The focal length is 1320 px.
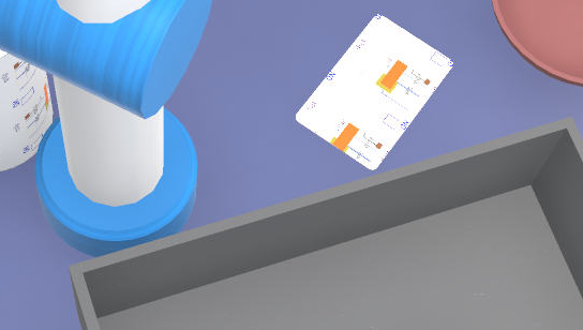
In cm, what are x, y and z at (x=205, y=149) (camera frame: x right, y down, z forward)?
(-4.7, -0.8, 72.1)

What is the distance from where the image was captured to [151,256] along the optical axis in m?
0.620

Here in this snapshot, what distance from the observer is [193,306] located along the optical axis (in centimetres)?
68.0

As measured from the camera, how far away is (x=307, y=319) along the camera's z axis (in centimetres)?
68.3

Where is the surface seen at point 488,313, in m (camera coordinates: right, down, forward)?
(0.104, 0.078, 0.693)

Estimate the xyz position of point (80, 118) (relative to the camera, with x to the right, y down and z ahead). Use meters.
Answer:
(-0.092, -0.020, 0.581)

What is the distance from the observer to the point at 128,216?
66.3cm

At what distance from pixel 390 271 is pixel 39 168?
0.624ft

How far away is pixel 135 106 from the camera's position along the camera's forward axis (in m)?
0.524

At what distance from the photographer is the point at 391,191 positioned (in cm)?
65.4

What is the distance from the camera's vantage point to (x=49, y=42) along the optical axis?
1.700 ft

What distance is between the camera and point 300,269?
69.4 cm

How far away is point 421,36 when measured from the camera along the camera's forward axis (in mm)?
762
